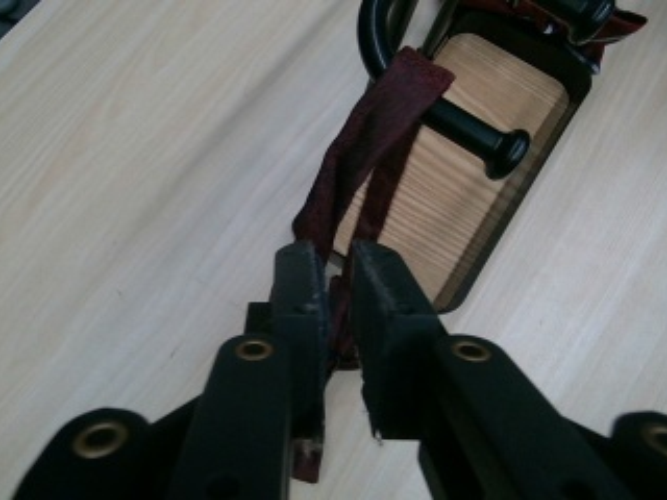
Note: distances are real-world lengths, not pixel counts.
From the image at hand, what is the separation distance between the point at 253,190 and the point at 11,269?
0.167 meters

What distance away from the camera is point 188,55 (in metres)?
0.326

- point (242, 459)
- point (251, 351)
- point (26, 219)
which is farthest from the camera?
point (26, 219)

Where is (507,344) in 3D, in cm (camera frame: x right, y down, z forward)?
(10.7, 5.9, 29.0)

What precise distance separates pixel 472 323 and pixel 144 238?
21.8 cm

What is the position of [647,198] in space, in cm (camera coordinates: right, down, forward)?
(21.0, -3.4, 32.2)

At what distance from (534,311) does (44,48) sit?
1.287ft

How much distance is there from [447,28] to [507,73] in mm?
53

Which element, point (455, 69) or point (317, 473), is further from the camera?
point (455, 69)

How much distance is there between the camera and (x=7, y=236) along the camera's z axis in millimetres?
283

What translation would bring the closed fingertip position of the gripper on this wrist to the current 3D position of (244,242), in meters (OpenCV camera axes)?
(-0.058, -0.012, 0.180)

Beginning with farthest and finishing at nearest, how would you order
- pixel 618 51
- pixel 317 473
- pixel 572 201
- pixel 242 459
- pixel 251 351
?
pixel 618 51, pixel 572 201, pixel 317 473, pixel 251 351, pixel 242 459

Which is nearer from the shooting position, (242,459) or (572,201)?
(242,459)

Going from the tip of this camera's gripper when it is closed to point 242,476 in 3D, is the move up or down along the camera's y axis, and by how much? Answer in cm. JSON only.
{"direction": "down", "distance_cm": 1.8}

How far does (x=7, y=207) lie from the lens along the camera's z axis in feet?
0.945

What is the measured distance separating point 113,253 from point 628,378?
1.090ft

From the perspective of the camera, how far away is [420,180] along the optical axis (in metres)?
0.303

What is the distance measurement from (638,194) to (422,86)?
294 millimetres

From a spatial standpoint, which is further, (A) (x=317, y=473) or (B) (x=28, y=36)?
(B) (x=28, y=36)

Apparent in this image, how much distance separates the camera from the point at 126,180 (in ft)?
0.979

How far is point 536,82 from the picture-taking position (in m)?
0.328

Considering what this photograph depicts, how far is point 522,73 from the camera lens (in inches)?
12.94

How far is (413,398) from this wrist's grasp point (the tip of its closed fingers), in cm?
3.9

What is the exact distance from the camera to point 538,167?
11.95 inches

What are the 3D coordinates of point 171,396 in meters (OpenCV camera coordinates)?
(-0.098, 0.089, 0.266)

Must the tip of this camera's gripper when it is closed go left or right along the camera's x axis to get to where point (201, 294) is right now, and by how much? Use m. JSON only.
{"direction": "left", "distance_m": 0.084}

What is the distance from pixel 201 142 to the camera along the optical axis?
1.014 ft
